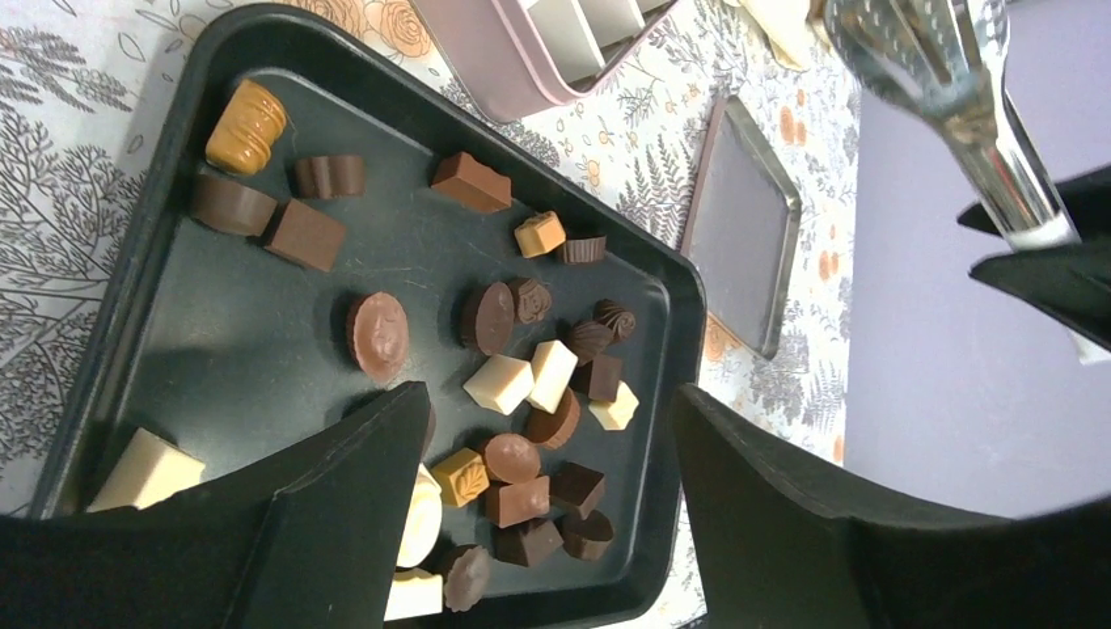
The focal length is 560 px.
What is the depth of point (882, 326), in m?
0.774
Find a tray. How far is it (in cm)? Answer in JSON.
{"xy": [738, 245], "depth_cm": 50.2}
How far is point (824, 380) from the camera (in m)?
0.684
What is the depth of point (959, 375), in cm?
71.1
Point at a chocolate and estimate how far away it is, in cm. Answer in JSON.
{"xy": [233, 209], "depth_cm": 19.1}
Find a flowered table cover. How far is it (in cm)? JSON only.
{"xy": [94, 53], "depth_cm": 17.8}
